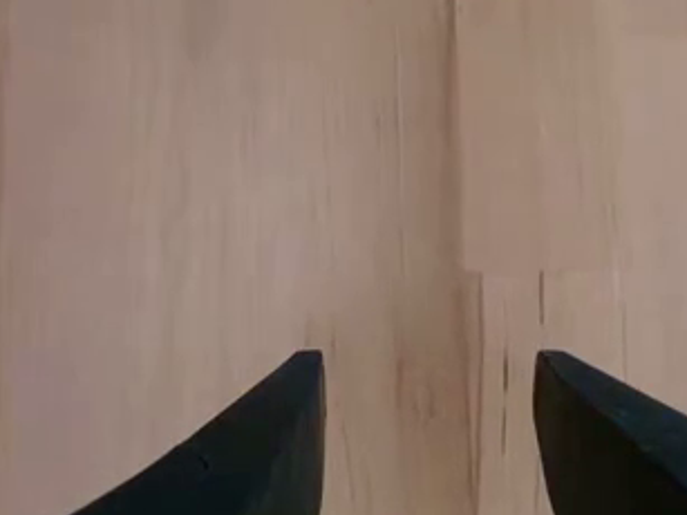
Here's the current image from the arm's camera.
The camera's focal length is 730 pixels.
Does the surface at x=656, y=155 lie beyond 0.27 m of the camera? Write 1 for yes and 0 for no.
0

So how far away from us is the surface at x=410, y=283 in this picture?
~0.195 m

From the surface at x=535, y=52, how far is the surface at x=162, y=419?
~0.143 m

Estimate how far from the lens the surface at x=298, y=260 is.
~0.196 m

